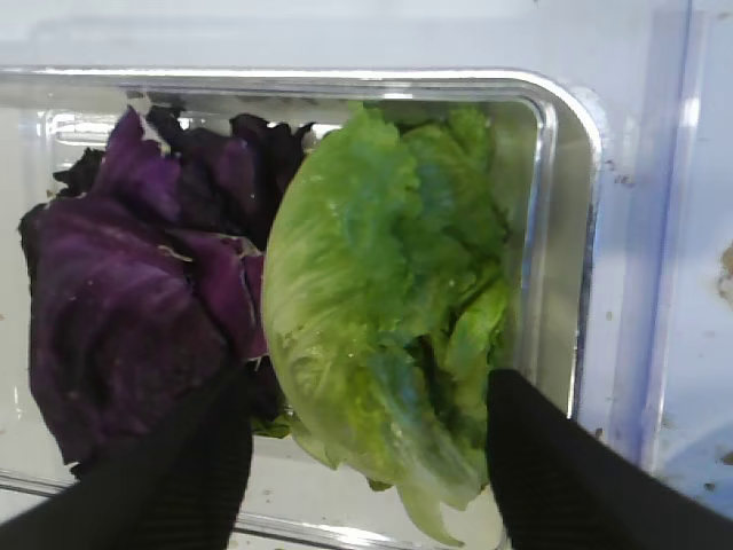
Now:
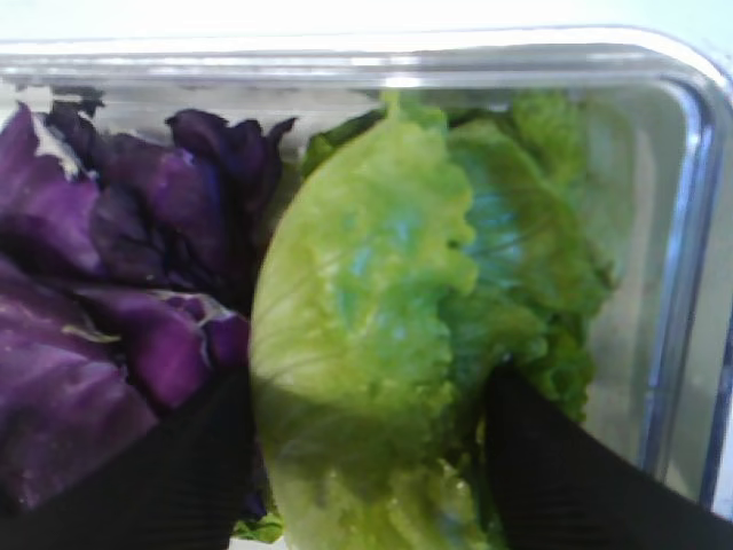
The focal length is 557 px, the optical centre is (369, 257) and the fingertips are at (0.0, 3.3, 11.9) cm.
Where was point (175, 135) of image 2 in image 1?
[234, 131]
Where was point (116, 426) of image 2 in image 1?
[182, 327]
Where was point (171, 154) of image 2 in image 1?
[233, 141]
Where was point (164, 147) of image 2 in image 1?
[228, 137]
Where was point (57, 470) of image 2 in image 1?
[140, 359]
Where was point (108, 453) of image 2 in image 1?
[175, 346]
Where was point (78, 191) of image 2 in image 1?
[167, 166]
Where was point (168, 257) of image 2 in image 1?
[225, 211]
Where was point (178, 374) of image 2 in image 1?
[225, 291]
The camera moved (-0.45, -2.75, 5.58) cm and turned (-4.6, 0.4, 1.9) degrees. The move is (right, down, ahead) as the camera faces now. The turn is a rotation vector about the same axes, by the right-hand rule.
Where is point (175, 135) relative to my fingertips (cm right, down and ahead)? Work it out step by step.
Match in image 1: (234, 131)
Lens distortion: small
With the camera's turn undone = (234, 131) rotated by (4.6, -0.4, -1.9) degrees = (222, 88)
Parallax in x = 222 − 175 = 47 px
Pixels from centre = 222 − 369 = -147 px
Depth = (focal length × move right − pixels from centre × move ahead) ÷ parallax = (557 × (-0.45) − (-147) × 5.58) ÷ 47 = (-250.65 − (-820.26)) ÷ 47 = 569.61 ÷ 47 = 12.1 cm
Right of the camera = (x − centre x) × depth ÷ focal length = (175 − 369) × 12.1 ÷ 557 = -4.2 cm
Down from the camera = (y − centre y) × depth ÷ focal length = (135 − 257) × 12.1 ÷ 557 = -2.7 cm
From the fingertips = (right, down, depth) − fingertips = (-4.2, -2.7, 12.1) − (0.0, 3.3, 11.9) = (-4.2, -6.0, 0.2) cm
Between the fingers? no
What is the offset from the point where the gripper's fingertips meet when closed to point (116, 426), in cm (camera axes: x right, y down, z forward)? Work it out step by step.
Match in image 1: (182, 327)
Lens distortion: small
With the camera's turn undone = (182, 327) rotated by (4.6, -0.4, -1.9) degrees = (181, 288)
Parallax in y = 288 − 426 = -138 px
Pixels from centre = 288 − 257 = 31 px
Depth = (focal length × move down − pixels from centre × move ahead) ÷ parallax = (557 × (-2.75) − 31 × 5.58) ÷ (-138) = (-1531.75 − 172.98) ÷ (-138) = -1704.73 ÷ (-138) = 12.4 cm
Right of the camera = (x − centre x) × depth ÷ focal length = (116 − 369) × 12.4 ÷ 557 = -5.6 cm
Down from the camera = (y − centre y) × depth ÷ focal length = (426 − 257) × 12.4 ÷ 557 = 3.8 cm
From the fingertips = (right, down, depth) − fingertips = (-5.6, 3.8, 12.4) − (0.0, 3.3, 11.9) = (-5.6, 0.5, 0.5) cm
Between the fingers? no
